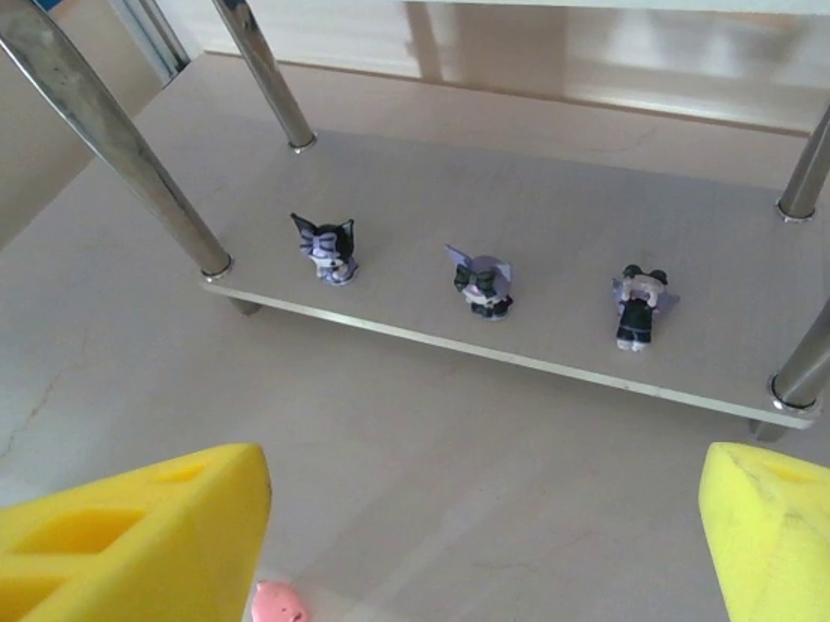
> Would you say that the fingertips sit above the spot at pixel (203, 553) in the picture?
yes
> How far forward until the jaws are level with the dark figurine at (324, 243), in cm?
33.1
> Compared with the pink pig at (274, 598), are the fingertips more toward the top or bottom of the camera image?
top
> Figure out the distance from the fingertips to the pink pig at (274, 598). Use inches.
14.9
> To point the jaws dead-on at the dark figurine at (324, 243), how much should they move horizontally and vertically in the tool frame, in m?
0.119 left, 0.114 down
